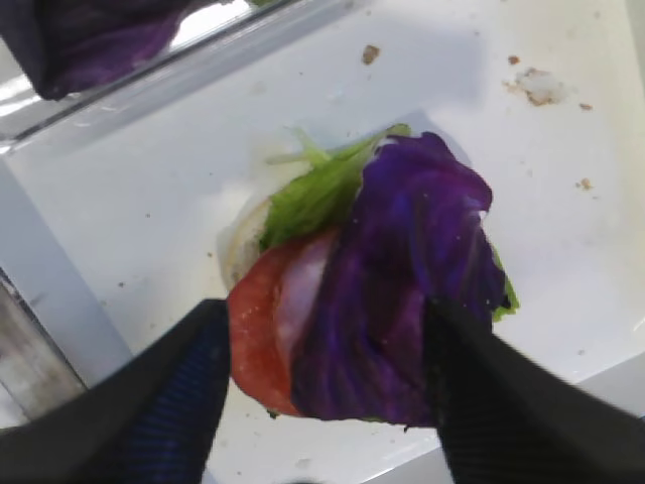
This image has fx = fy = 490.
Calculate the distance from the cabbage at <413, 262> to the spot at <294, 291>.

About 3.8 cm.

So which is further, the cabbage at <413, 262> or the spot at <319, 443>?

That would be the spot at <319, 443>.

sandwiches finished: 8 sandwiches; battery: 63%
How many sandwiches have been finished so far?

8 sandwiches

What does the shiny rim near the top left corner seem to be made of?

It looks like clear plastic or shiny metal, though the blur makes it hard to be sure which.

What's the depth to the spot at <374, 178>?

About 15.2 cm.

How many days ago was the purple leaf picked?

I can't tell from the photo when the purple leaf was picked.

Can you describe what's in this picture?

Two dark gripper fingers reach toward a stack of purple cabbage, green lettuce and red tomato-like slices on a white surface dotted with crumbs, with more purple leaf in a container at the top left.

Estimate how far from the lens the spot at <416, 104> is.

About 18.8 cm from the camera.

